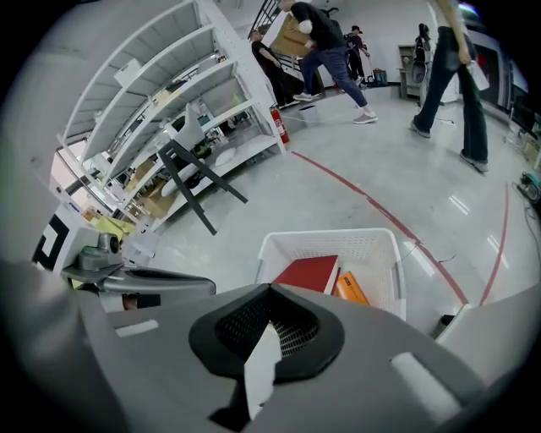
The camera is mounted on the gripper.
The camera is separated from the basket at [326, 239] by 13.7 in.
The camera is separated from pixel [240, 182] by 49.5 in.
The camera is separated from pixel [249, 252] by 26.4 in.
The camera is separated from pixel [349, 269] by 15.7 in.
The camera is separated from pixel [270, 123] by 41.5 in.
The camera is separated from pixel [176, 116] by 39.8 in.
